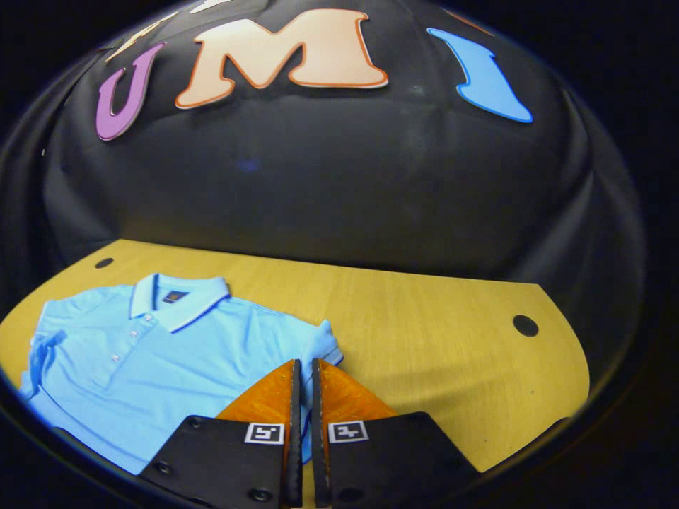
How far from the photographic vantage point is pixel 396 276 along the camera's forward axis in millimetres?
386

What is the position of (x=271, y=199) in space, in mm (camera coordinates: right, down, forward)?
(-115, -109, 369)

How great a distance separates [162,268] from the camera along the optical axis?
1.180 ft

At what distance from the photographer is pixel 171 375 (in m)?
0.152

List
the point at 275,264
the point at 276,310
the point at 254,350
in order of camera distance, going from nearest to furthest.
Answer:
the point at 254,350
the point at 276,310
the point at 275,264

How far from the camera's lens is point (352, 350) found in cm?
23.1

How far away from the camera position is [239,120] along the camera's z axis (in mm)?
288

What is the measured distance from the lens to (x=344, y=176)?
341 mm

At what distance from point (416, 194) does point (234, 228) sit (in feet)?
1.125

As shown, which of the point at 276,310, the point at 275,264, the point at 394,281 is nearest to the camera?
the point at 276,310

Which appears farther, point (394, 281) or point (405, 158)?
point (394, 281)

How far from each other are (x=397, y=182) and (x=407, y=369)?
30.0 centimetres

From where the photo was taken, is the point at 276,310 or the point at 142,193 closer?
the point at 276,310

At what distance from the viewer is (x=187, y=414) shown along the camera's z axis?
0.364 feet

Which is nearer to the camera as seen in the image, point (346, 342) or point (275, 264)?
point (346, 342)

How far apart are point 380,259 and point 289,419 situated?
0.369 metres

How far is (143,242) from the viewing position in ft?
1.428

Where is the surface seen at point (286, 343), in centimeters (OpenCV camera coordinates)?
(-5.8, 11.6, 23.2)

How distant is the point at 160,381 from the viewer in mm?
138

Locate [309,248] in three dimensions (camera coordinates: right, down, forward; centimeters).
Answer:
(-5.6, -1.3, 42.0)

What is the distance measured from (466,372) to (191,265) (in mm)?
502

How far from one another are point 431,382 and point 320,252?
12.33 inches

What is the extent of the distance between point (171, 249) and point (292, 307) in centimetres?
38.0
